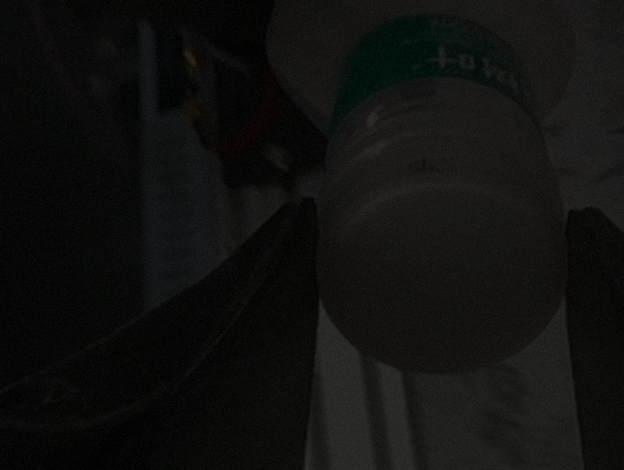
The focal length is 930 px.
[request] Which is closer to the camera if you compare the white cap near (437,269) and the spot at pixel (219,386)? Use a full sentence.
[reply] Weighing the white cap near (437,269) against the spot at pixel (219,386) for camera distance, the nearer is the spot at pixel (219,386).
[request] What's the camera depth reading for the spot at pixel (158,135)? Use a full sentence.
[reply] The spot at pixel (158,135) is at a depth of 21.4 inches.
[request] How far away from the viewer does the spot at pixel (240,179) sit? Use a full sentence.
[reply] The scene depth at the spot at pixel (240,179) is 19.9 inches.
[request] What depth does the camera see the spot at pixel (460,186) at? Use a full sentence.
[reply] From the lens, the spot at pixel (460,186) is about 5.3 inches away.
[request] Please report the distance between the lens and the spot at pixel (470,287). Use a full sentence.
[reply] The spot at pixel (470,287) sits 5.6 inches from the camera.
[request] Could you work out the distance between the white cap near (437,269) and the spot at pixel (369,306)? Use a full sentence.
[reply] Between the white cap near (437,269) and the spot at pixel (369,306), the distance is 0.5 inches.
